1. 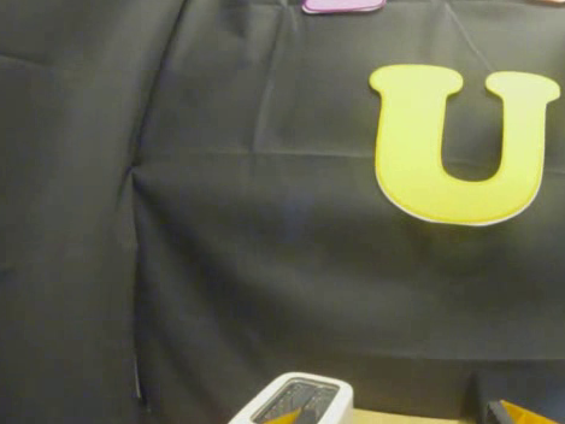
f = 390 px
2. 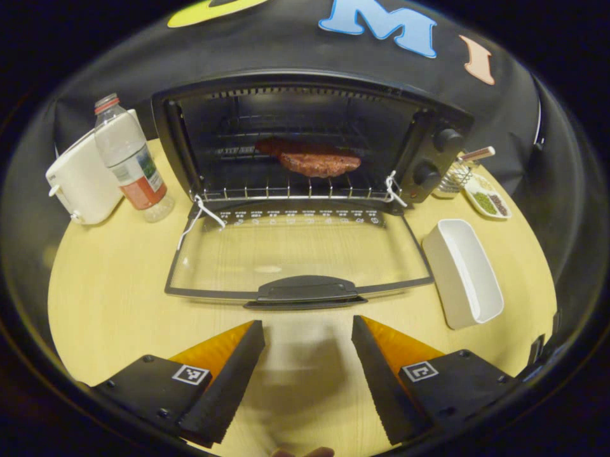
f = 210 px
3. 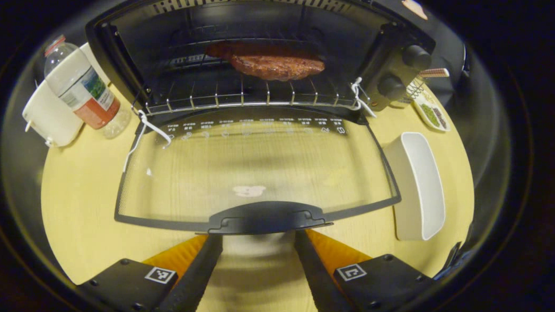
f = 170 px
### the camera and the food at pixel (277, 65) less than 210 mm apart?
yep

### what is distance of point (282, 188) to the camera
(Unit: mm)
163 mm or so.

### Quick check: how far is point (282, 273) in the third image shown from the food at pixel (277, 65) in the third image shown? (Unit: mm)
Looks like 230 mm.

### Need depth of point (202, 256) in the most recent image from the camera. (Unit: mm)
89 mm.

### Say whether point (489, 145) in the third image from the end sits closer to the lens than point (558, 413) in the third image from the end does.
nope

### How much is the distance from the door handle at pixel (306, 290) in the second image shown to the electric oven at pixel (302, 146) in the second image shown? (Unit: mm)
~190 mm

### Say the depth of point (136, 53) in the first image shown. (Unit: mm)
I'd say 779 mm.

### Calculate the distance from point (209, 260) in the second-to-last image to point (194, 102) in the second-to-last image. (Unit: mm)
Around 196 mm.

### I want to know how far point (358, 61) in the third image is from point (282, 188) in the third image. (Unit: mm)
Close to 180 mm.

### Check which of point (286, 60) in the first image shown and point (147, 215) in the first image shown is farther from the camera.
Point (147, 215) in the first image shown, by depth.

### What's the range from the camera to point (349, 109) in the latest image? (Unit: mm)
Point (349, 109) in the latest image sits about 202 mm away.

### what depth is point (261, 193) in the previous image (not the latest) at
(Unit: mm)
Maybe 241 mm.

